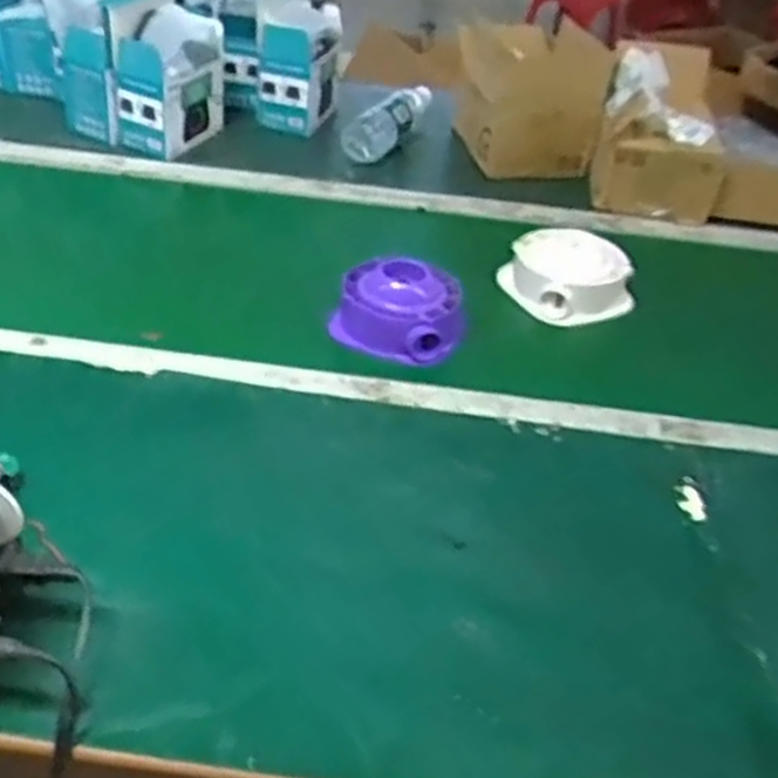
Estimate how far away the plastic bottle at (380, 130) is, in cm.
139.1
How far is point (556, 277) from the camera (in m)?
1.05
